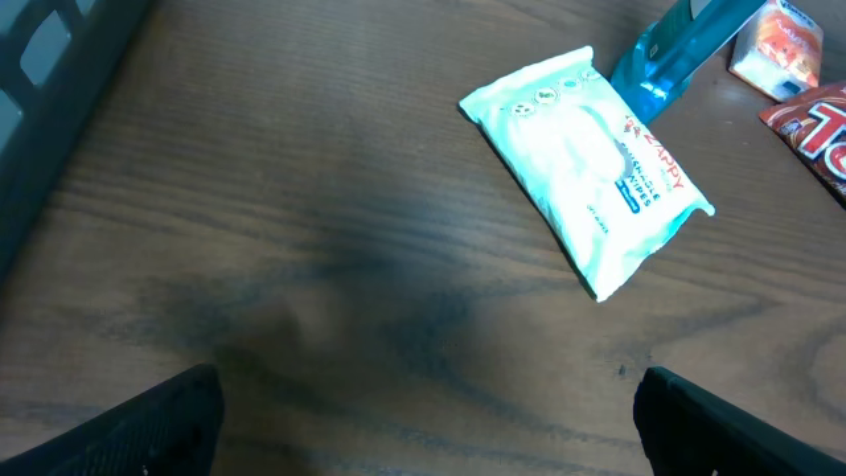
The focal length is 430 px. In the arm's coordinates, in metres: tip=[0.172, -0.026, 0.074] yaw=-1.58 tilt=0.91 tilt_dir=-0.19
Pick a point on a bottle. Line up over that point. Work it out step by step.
Bottle: at (701, 24)
Where the gripper would land: (373, 410)
Offset right in the image: about 0.145 m
Offset up in the image: about 0.180 m
Image right, in the arm's axes = (cos(yaw), sin(yaw)) = (cos(-1.58), sin(-1.58)) = (-0.009, -1.000)
Image up, in the arm's axes = (-sin(yaw), cos(yaw)) = (1.000, -0.009)
Move = offset right * image right + offset up * image up = 0.145 * (-0.009, -1.000) + 0.180 * (1.000, -0.009) = (0.179, -0.147) m
Target = tip + move = (0.172, -0.026) + (0.179, -0.147) = (0.351, -0.173) m
Length of the move = sqrt(0.179^2 + (-0.147)^2) = 0.232 m
Lined up to begin with (within 0.02 m)? 0.232 >= 0.02, so no
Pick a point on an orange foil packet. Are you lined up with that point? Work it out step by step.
Orange foil packet: at (776, 60)
Where the gripper would land: (373, 410)
Offset right in the image: about 0.263 m
Offset up in the image: about 0.231 m
Image right, in the arm's axes = (cos(yaw), sin(yaw)) = (cos(-1.58), sin(-1.58)) = (-0.009, -1.000)
Image up, in the arm's axes = (-sin(yaw), cos(yaw)) = (1.000, -0.009)
Move = offset right * image right + offset up * image up = 0.263 * (-0.009, -1.000) + 0.231 * (1.000, -0.009) = (0.229, -0.265) m
Target = tip + move = (0.172, -0.026) + (0.229, -0.265) = (0.401, -0.291) m
Length of the move = sqrt(0.229^2 + (-0.265)^2) = 0.350 m
Lined up (within 0.02 m)? 0.350 >= 0.02, so no
